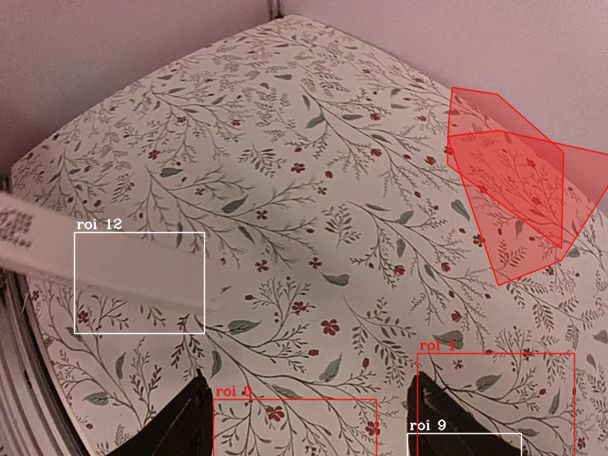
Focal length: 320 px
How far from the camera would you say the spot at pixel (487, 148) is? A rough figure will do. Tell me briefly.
Maybe 420 mm.
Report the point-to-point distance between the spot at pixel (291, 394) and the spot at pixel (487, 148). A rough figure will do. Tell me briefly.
That's roughly 418 mm.
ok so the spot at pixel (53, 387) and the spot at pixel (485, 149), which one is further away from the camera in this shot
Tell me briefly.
The more distant is the spot at pixel (485, 149).
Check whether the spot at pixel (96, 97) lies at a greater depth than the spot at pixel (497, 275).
Yes.
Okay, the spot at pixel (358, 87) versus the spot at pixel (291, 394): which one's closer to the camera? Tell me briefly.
The spot at pixel (291, 394).
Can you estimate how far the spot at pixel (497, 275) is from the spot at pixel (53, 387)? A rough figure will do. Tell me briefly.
Best guess: 515 mm.
